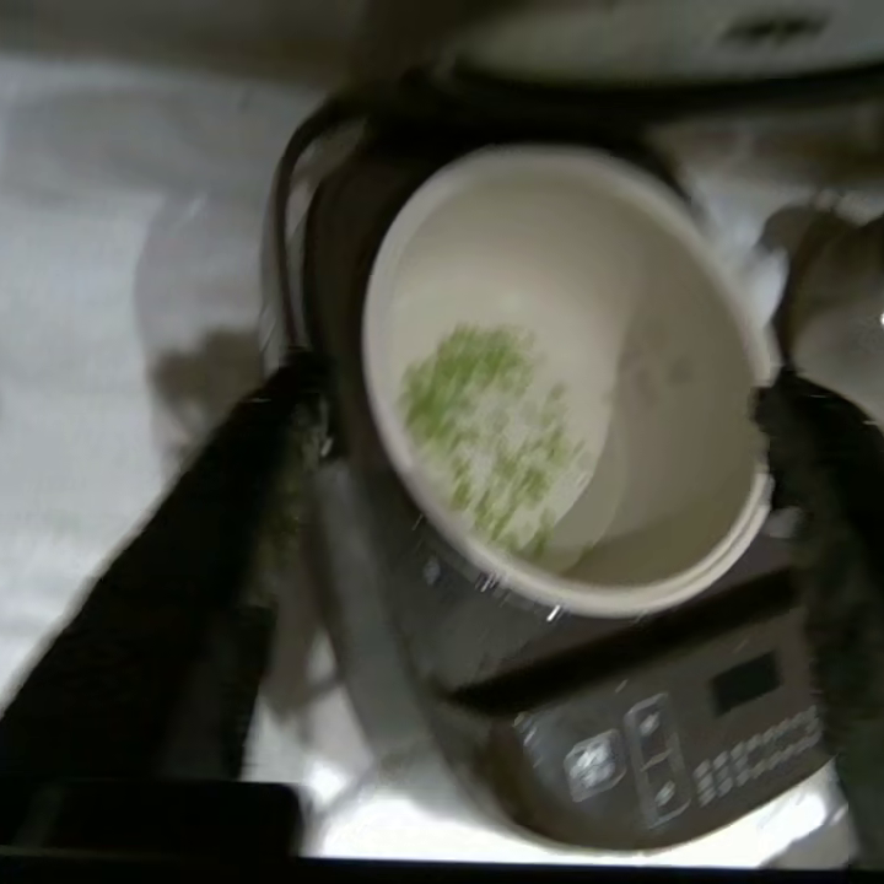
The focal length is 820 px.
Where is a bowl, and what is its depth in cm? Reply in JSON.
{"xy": [567, 354], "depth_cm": 48.7}
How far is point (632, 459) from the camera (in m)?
0.46
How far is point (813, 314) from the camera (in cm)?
62.9
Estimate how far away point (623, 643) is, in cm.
35.7
